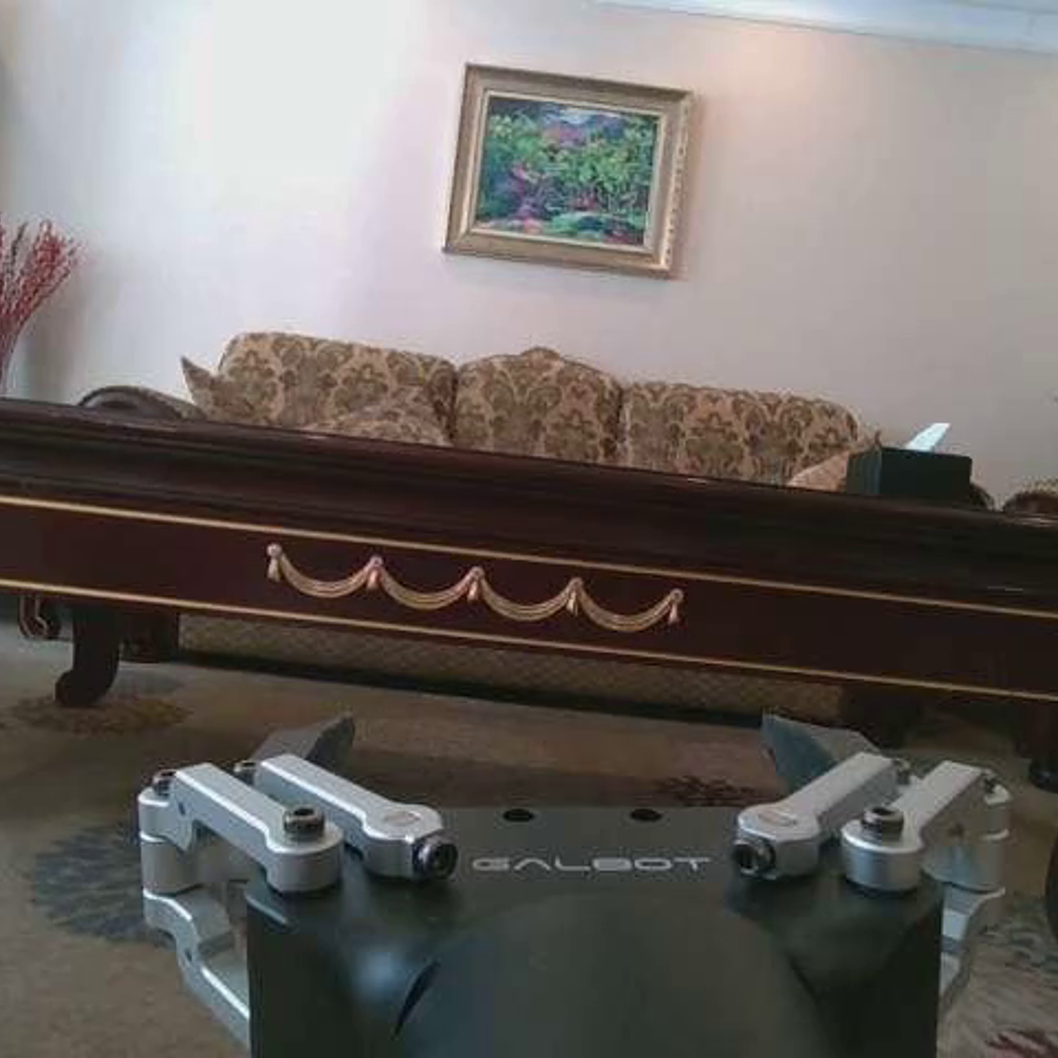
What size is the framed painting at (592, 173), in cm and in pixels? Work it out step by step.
Physical span: about 79.8 cm
Opposite edges: (456, 157), (681, 185)
Apparent span = sqrt((681 - 456)^2 + (185 - 157)^2) = 227 px
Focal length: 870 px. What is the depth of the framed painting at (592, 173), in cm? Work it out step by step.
Distance = focal length * physical span / apparent span = 870 * 79.8 / 227 = 305.8 cm
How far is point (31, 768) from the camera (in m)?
1.280
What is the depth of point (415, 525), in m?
0.944
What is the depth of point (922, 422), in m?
2.986
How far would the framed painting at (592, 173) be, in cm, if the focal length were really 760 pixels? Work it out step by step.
Distance = focal length * physical span / apparent span = 760 * 79.8 / 227 = 267.2 cm
